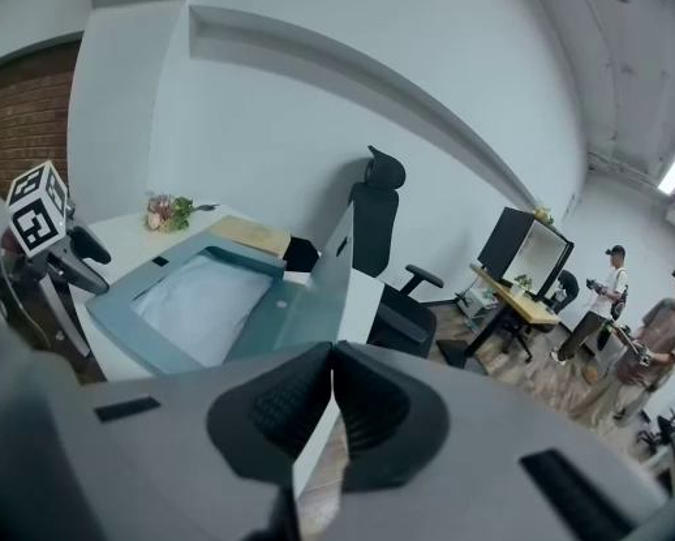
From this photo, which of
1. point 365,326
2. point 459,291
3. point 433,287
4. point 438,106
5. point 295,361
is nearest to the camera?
point 295,361

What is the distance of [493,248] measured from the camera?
127.2cm

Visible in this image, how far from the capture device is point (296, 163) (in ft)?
2.63

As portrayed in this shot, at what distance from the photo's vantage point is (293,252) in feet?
2.00

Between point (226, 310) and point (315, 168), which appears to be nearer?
point (226, 310)

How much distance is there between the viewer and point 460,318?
2272 mm

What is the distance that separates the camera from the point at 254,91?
21.62 inches

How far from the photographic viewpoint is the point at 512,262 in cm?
109.0

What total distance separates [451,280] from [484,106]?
5.688ft

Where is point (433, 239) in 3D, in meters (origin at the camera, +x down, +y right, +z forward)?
(-0.237, 0.769, 1.473)

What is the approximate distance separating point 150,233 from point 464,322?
9.505 feet

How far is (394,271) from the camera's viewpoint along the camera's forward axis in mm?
1532

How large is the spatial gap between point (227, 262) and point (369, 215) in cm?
64.1

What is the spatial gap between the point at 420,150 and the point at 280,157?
79.3 centimetres

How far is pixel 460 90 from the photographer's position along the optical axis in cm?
64.5

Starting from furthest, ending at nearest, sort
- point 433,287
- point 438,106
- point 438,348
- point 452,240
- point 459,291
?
point 459,291, point 433,287, point 438,348, point 452,240, point 438,106

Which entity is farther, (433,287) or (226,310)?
(433,287)

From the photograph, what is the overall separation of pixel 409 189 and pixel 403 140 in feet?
1.02

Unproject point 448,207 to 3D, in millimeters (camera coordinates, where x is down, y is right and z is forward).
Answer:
(-457, 853, 1330)

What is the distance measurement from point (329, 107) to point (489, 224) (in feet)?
6.32

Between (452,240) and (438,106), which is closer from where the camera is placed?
(438,106)

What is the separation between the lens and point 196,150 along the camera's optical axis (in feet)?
2.00

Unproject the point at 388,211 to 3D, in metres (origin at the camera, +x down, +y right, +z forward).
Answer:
(-0.319, 0.286, 1.028)
